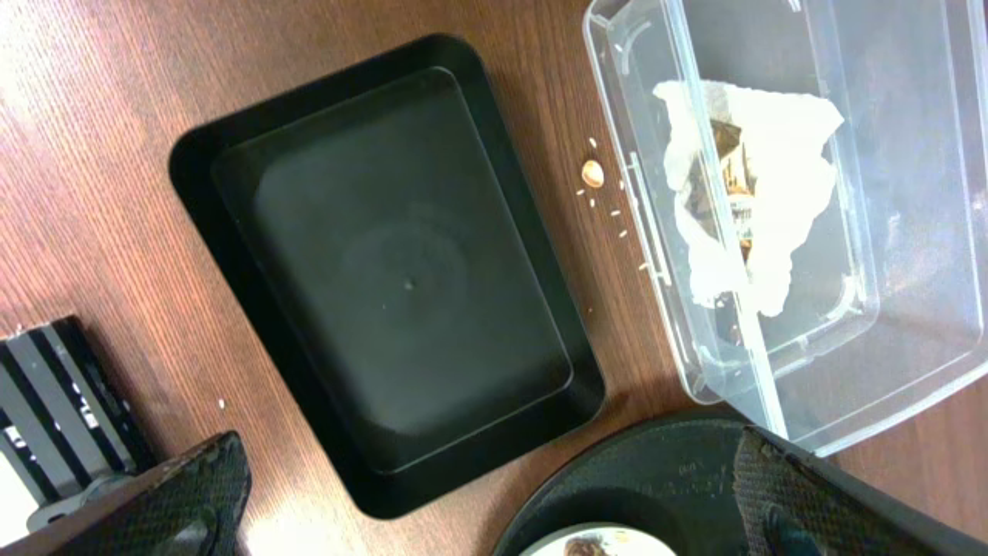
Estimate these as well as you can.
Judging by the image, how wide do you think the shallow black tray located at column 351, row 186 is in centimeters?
Best guess: 20 cm.
